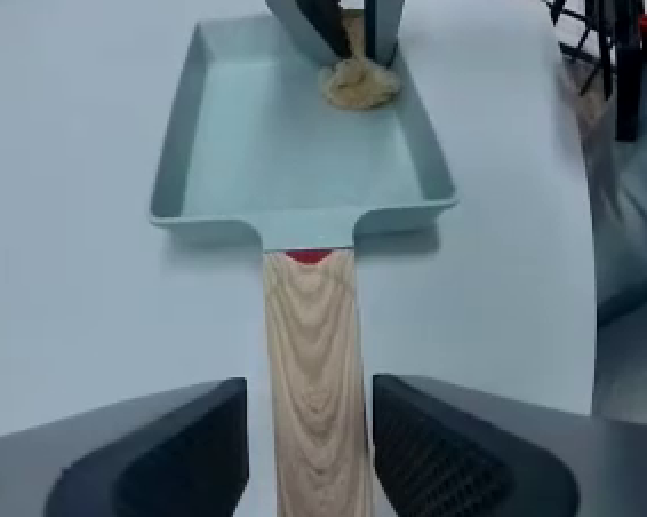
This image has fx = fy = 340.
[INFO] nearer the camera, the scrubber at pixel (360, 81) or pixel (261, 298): pixel (261, 298)
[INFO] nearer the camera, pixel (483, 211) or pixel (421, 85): pixel (483, 211)
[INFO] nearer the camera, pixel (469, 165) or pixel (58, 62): pixel (469, 165)
